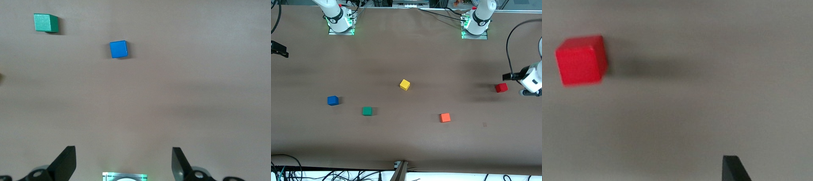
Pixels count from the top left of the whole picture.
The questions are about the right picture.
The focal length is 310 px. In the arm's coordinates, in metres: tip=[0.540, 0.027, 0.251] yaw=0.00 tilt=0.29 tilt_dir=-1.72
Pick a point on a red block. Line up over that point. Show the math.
Red block: pixel (582, 60)
Spot straight below the gripper: (652, 23)
Offset right in the image ≈ -0.082 m
Offset up in the image ≈ -0.030 m
Image right, in the arm's axes = (cos(yaw), sin(yaw)) = (cos(0.00), sin(0.00)) = (1.000, 0.000)
Image up, in the arm's axes = (-sin(yaw), cos(yaw)) = (0.000, 1.000)
Move = offset right × image right + offset up × image up = -0.082 × (1.000, 0.000) + (-0.030) × (0.000, 1.000) = (-0.082, -0.030) m
Target = tip + move = (0.540, 0.027) + (-0.082, -0.030) = (0.458, -0.003) m
Distance to move = √((-0.082)² + (-0.030)²) = 0.087 m
Lined up to begin with (within 0.02 m)? 0.087 ≥ 0.02, so no
